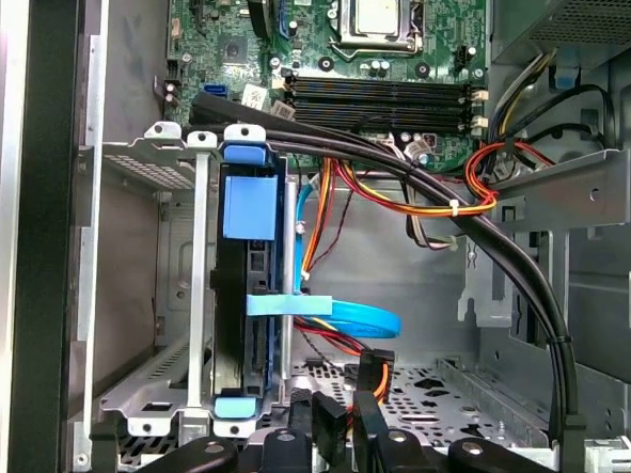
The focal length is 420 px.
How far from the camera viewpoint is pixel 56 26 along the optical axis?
0.157 meters

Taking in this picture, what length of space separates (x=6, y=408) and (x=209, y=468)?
107 millimetres

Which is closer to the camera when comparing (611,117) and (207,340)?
(207,340)

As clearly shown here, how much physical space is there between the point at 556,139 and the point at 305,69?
20.8 cm

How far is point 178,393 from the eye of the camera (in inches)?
7.92

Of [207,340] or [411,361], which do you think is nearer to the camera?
[207,340]

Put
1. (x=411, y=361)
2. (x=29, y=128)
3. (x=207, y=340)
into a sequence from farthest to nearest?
(x=411, y=361)
(x=207, y=340)
(x=29, y=128)

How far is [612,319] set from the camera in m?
0.194

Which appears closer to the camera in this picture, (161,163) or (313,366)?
(161,163)

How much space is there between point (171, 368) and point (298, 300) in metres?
0.112

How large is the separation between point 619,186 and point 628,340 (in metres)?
0.069

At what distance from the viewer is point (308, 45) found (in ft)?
1.058

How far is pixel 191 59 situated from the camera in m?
0.316

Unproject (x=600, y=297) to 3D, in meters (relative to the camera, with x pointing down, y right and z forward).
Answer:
(0.029, 0.137, 0.203)

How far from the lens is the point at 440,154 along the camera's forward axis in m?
0.326

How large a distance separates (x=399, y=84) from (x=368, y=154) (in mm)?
95

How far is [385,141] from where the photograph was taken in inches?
11.86

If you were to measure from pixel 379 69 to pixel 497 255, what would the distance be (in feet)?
0.564

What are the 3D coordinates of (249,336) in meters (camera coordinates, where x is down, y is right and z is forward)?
(0.043, -0.028, 0.180)

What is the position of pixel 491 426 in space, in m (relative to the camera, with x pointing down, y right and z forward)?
(0.099, 0.091, 0.218)

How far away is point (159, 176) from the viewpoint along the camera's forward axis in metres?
0.257

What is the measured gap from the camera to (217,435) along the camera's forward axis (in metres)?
0.171

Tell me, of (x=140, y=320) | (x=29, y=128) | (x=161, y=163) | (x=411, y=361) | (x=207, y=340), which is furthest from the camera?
(x=411, y=361)
